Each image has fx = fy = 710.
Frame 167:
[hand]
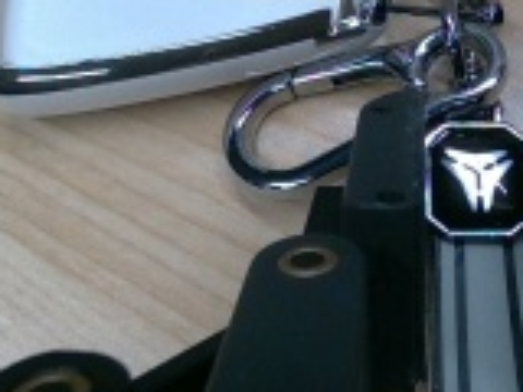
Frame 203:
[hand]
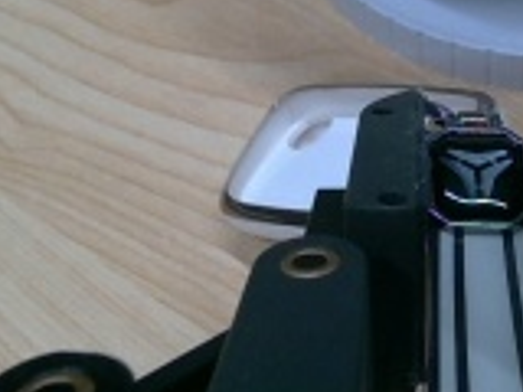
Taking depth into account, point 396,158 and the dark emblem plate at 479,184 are 2 cm apart.
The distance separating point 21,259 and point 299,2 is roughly 11 cm.
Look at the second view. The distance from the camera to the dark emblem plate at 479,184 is 10 cm.
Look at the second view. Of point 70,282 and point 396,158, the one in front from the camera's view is point 396,158.
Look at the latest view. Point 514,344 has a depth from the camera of 8 cm.
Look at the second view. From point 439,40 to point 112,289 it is 10 cm.
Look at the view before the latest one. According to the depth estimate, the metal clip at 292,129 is 12 cm from the camera.
